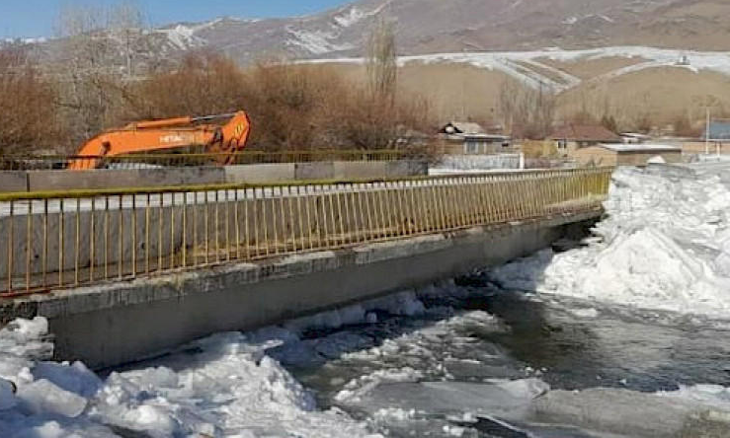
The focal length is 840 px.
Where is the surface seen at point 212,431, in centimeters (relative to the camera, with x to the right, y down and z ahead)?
(-140, 196, 769)

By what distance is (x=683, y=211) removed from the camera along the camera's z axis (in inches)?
980

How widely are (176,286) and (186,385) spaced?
49.5 inches

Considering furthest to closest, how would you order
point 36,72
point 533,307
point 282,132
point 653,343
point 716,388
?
point 282,132
point 36,72
point 533,307
point 653,343
point 716,388

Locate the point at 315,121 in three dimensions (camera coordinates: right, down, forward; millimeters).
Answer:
(-2528, -4973, 42625)

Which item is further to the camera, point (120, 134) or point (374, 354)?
point (120, 134)

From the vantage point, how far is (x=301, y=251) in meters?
13.1

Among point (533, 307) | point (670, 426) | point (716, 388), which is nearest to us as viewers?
point (670, 426)

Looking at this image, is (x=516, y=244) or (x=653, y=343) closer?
(x=653, y=343)

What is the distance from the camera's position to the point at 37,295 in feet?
28.6

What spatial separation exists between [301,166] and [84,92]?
2304 centimetres

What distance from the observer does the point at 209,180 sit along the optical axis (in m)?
23.2

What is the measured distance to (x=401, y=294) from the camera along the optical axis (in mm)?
16693

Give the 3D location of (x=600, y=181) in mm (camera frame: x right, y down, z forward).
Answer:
(7540, -1221, 26885)

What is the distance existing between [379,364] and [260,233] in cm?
295

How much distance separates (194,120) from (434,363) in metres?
15.5

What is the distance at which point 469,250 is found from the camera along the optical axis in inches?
775

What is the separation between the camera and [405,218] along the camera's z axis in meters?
16.6

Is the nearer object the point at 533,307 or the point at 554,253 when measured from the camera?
the point at 533,307

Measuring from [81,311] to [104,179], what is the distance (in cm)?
1151

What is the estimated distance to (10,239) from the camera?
9561 mm

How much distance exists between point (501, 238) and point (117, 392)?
44.2 feet

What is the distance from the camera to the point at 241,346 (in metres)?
11.6
